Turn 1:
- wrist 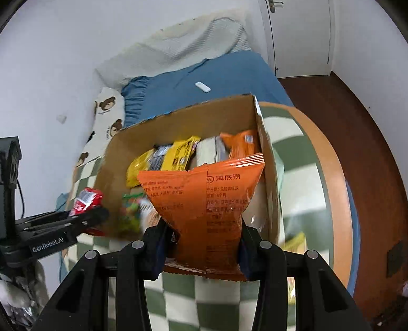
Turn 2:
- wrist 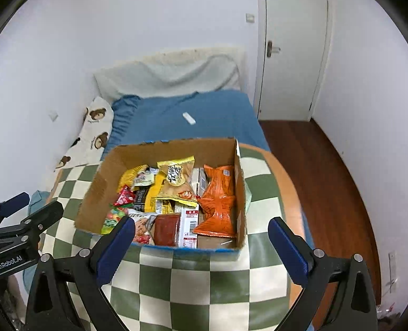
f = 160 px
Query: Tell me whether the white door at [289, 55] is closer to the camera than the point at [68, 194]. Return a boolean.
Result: False
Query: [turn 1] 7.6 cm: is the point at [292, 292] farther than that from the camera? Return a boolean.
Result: True
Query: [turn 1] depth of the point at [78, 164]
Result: It's 86.8 cm away.
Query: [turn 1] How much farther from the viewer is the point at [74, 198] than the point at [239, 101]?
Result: It's 14.7 cm deeper.
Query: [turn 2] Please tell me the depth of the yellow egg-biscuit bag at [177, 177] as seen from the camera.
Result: About 31.4 cm from the camera.
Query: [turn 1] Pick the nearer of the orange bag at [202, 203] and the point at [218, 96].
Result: The orange bag at [202, 203] is nearer the lens.
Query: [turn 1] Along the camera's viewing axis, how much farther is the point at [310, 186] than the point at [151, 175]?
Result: 11.4 cm farther.
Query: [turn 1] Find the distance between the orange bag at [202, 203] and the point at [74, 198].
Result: Roughly 54.2 cm in a straight line.
